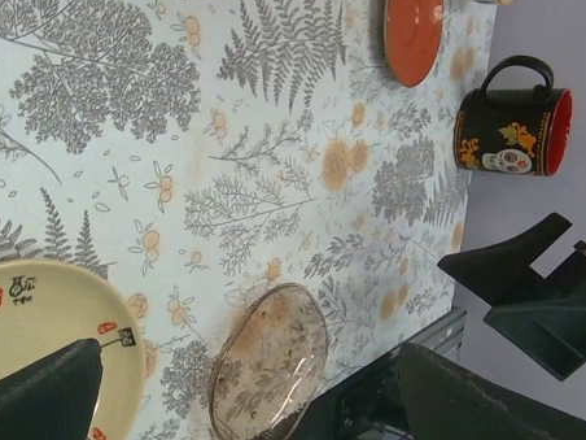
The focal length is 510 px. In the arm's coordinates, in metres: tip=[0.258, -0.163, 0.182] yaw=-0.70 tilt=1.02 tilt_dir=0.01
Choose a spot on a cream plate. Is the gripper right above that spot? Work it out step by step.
Cream plate: at (1, 317)
Where the gripper would land: (7, 271)
Offset right in the image ≈ 0.000 m
Offset up in the image ≈ -0.026 m
Image right, in the arm's axes = (cos(yaw), sin(yaw)) = (cos(-0.70), sin(-0.70)) = (0.765, -0.644)
Image up, in the arm's axes = (-sin(yaw), cos(yaw)) = (0.644, 0.765)
Move = offset right × image right + offset up × image up = 0.000 × (0.765, -0.644) + (-0.026) × (0.644, 0.765) = (-0.017, -0.020) m
New position = tip + move = (0.258, -0.163) + (-0.017, -0.020) = (0.241, -0.183) m
Length of the move = √((-0.017)² + (-0.020)²) = 0.026 m
Lined up (within 0.02 m)? 0.026 ≥ 0.02, so no
